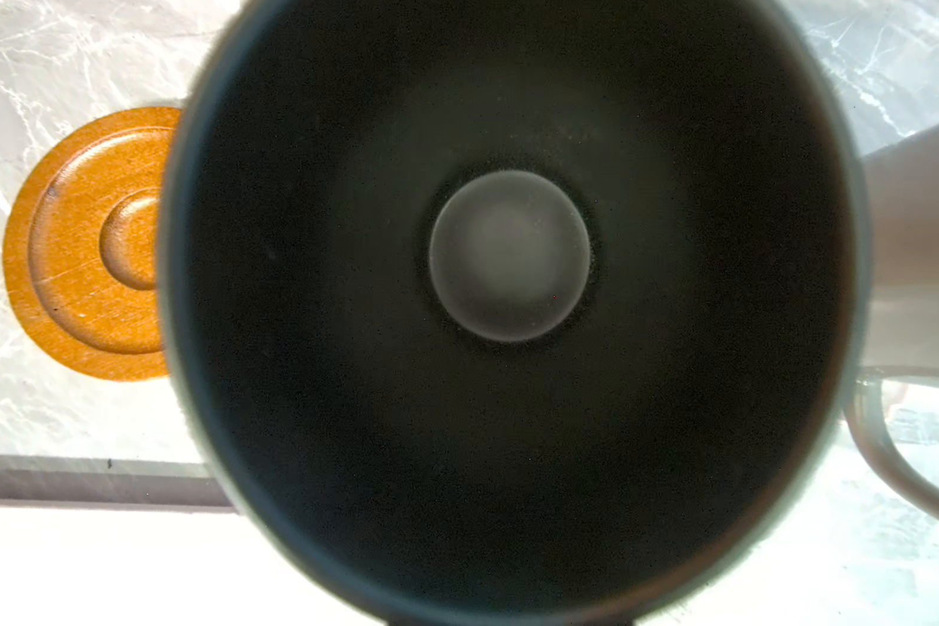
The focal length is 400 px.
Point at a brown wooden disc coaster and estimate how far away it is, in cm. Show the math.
Pixel: (85, 241)
Edges: (82, 373), (93, 121)
Apparent size = sqrt((93 - 82)^2 + (373 - 121)^2) = 252 px
Actual size: about 9.8 cm
Depth = focal length * actual size / apparent size = 400 * 9.8 / 252 = 15.6 cm
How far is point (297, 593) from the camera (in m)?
0.162
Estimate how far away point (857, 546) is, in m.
0.184
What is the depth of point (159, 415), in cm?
16.8
